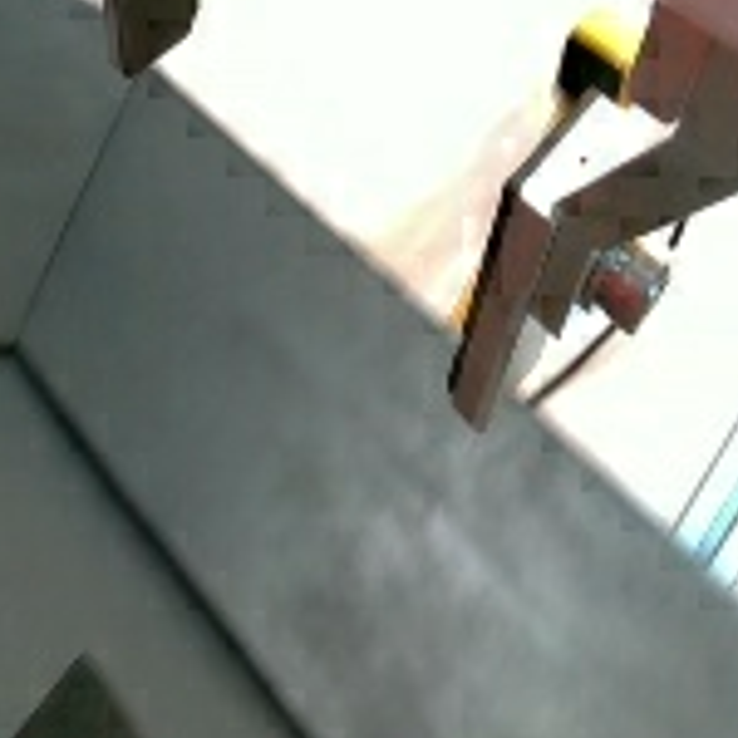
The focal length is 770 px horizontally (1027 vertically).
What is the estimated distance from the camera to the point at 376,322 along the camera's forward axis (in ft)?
1.633

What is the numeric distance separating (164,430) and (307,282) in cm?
12.2

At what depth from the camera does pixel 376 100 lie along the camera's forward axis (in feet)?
1.956

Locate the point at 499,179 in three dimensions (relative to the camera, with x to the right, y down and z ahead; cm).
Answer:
(9.1, -10.2, 56.8)

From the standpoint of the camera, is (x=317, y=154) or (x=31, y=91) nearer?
(x=31, y=91)

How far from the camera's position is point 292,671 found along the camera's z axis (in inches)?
15.46

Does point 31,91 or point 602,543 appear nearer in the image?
point 602,543

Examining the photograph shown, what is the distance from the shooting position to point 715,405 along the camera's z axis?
53.4 centimetres

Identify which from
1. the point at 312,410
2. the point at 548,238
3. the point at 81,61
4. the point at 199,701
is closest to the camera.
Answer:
the point at 548,238

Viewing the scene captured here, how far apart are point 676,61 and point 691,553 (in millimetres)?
395

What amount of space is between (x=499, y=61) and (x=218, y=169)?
0.209 m

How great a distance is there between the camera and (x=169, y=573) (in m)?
0.420

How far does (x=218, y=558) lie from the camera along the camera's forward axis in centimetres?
41.5

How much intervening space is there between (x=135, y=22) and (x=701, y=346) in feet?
1.553

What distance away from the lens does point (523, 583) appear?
0.430 metres

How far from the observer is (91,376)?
1.506 ft

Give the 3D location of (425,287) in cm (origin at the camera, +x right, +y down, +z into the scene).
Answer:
(4.0, -4.5, 58.3)

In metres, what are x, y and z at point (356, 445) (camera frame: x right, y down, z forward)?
(-0.008, 0.033, 0.457)

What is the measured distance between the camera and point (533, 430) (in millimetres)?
474

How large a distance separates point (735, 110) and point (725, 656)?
1.259 feet

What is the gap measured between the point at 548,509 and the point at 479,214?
188mm

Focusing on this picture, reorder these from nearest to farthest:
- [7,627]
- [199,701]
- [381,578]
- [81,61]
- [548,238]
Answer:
[548,238]
[7,627]
[199,701]
[381,578]
[81,61]

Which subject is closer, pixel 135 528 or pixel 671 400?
pixel 135 528
